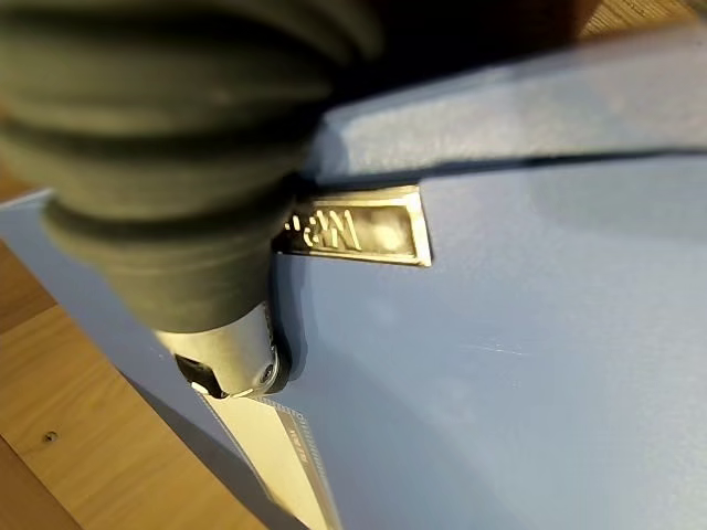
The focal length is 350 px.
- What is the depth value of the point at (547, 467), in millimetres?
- 84 mm
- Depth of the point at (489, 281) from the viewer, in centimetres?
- 7.3 cm
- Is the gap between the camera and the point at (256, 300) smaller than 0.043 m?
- No
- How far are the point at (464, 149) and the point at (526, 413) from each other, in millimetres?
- 59 mm
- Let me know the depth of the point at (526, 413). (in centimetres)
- 7.8 cm
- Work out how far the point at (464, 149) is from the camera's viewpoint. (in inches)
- 2.6 in
